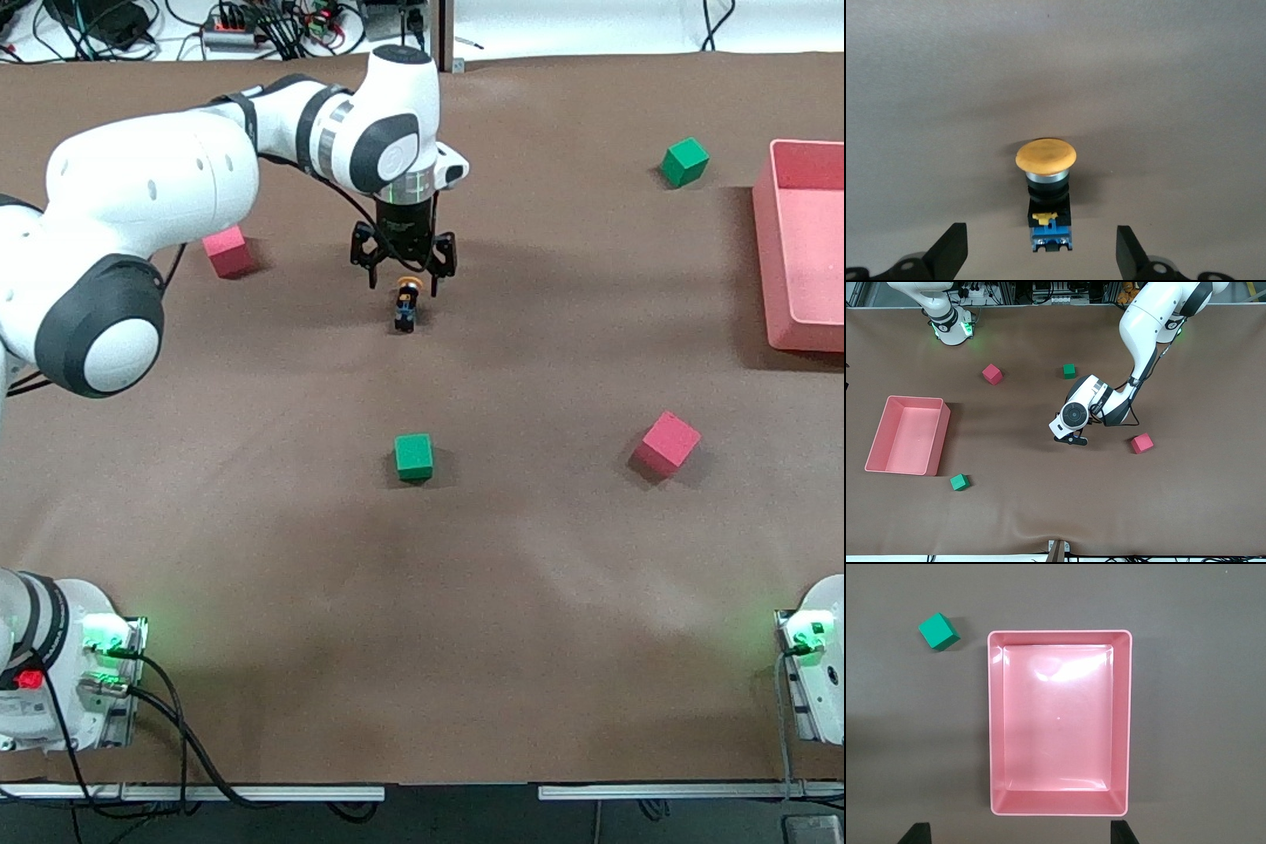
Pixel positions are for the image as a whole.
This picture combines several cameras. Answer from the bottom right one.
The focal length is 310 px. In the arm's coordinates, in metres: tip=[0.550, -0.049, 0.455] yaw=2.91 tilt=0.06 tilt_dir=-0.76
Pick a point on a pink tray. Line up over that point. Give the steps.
Pink tray: pixel (1121, 721)
Spot straight below the gripper: (1046, 725)
Error right in the picture ≈ 0.138 m
Error up in the picture ≈ 0.013 m
Picture right, in the arm's axes = (cos(yaw), sin(yaw)) = (cos(2.91), sin(2.91)) = (-0.973, 0.230)
Picture up, in the arm's axes = (-sin(yaw), cos(yaw)) = (-0.230, -0.973)
Move = error right × picture right + error up × picture up = 0.138 × (-0.973, 0.230) + 0.013 × (-0.230, -0.973) = (-0.137, 0.019) m
Goal = tip + move = (0.550, -0.049) + (-0.137, 0.019) = (0.413, -0.030) m
Length of the move = √((-0.137)² + 0.019²) = 0.138 m
Already lined up (within 0.02 m)? 0.138 ≥ 0.02, so no
